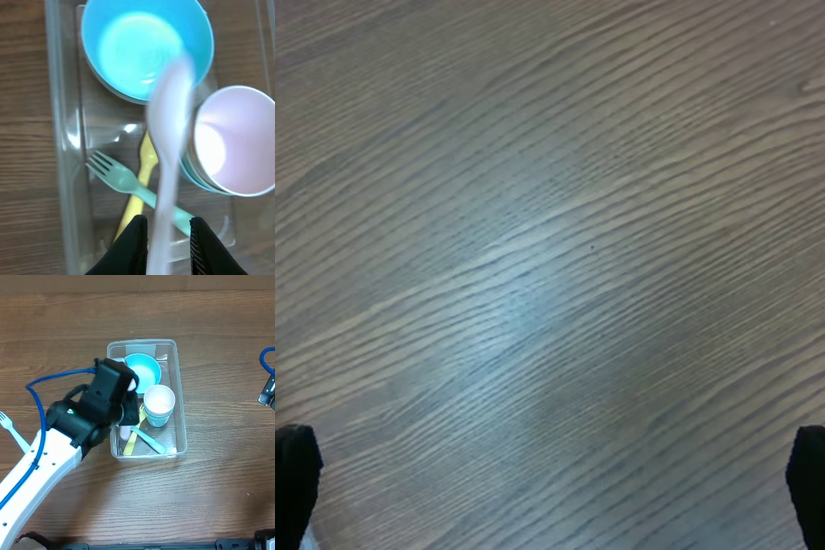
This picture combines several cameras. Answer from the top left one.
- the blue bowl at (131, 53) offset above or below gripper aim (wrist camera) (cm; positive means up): +3.8
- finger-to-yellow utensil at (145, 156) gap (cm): 17.3
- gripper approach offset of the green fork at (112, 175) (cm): 14.2
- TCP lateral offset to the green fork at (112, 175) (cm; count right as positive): -5.9
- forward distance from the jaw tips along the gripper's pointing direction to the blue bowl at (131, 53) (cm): 20.0
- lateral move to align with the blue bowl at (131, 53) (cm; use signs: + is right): -4.0
